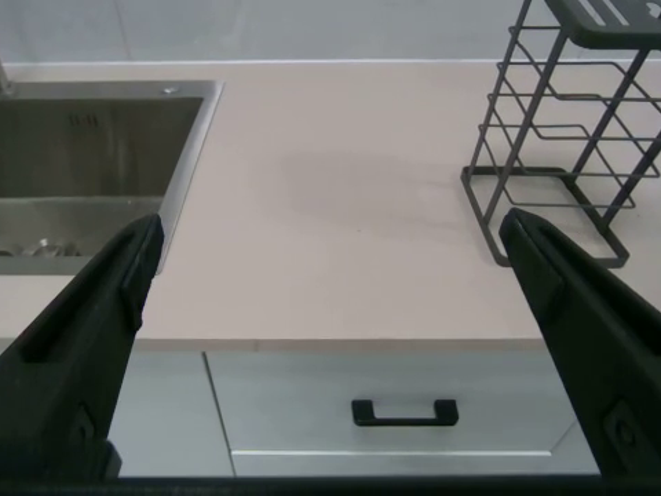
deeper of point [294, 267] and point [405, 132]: Point [405, 132]
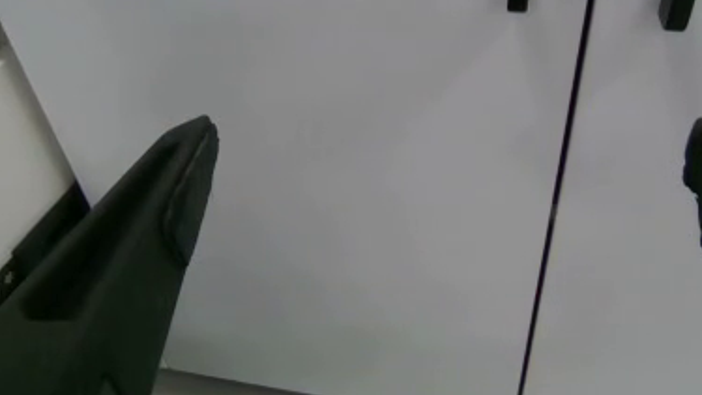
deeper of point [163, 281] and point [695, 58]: Point [695, 58]
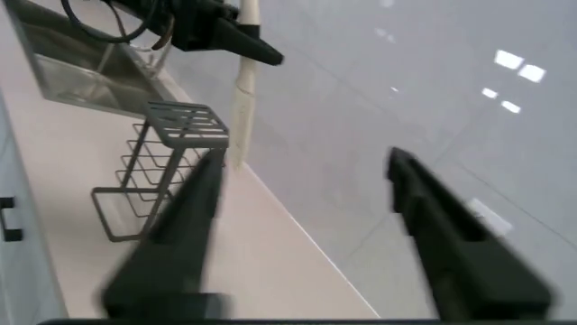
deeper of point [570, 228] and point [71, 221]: Point [570, 228]
